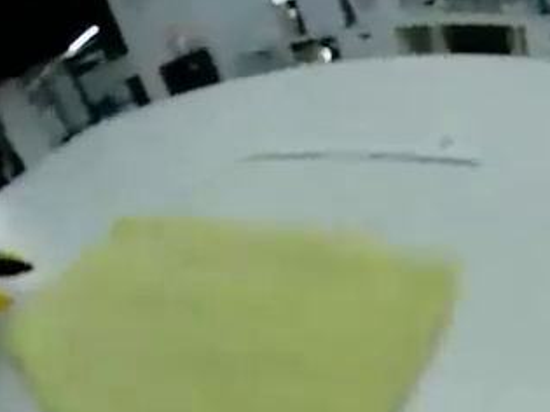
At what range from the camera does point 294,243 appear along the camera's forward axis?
0.271 meters

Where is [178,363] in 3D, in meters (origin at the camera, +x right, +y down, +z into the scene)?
(-0.058, 0.094, 0.200)

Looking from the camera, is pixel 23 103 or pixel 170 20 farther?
pixel 23 103

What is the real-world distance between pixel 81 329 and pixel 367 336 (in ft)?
0.742

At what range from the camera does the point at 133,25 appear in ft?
9.471

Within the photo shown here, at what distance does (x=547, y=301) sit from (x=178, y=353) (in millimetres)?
225

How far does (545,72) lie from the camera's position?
1.800 feet

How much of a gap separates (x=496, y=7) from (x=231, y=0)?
7.822ft

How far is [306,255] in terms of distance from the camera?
254mm

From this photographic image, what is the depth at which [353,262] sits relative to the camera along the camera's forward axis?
23.4cm

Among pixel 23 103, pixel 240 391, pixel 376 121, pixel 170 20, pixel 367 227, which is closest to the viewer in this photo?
pixel 240 391

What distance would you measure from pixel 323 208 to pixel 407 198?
72 mm

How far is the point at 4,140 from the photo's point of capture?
4647mm

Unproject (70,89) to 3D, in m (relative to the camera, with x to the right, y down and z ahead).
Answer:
(-3.447, -2.177, 5.436)

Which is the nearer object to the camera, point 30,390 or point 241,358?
point 241,358

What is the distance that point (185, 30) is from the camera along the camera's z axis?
2.690 metres

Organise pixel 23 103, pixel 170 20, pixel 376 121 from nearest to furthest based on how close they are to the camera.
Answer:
pixel 376 121 → pixel 170 20 → pixel 23 103

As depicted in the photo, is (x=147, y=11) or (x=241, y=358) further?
(x=147, y=11)

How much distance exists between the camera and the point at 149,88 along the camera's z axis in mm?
3221

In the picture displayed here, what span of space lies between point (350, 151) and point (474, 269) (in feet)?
0.751

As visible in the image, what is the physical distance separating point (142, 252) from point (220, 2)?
9.700 feet

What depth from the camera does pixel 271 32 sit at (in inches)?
99.09

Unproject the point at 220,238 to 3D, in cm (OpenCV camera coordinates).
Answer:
(-4.6, 2.7, 31.0)
